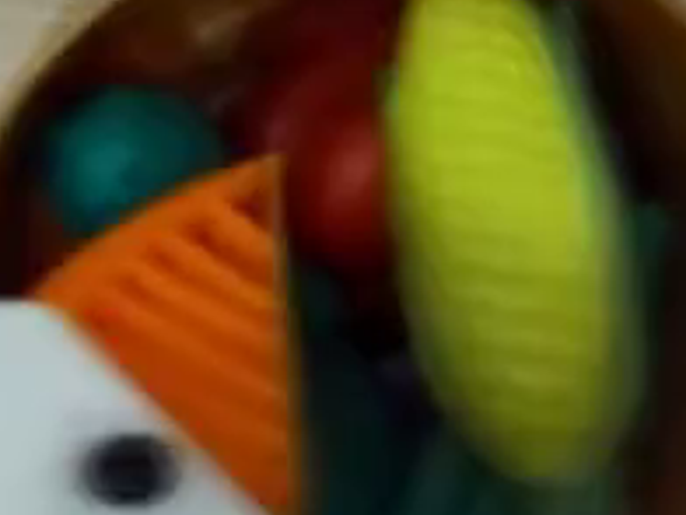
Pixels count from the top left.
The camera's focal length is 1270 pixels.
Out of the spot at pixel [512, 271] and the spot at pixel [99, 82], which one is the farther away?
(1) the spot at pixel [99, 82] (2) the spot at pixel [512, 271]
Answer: (1)
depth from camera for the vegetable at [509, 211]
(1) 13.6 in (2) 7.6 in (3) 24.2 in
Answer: (2)
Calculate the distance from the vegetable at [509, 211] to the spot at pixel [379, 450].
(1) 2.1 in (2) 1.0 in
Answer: (1)
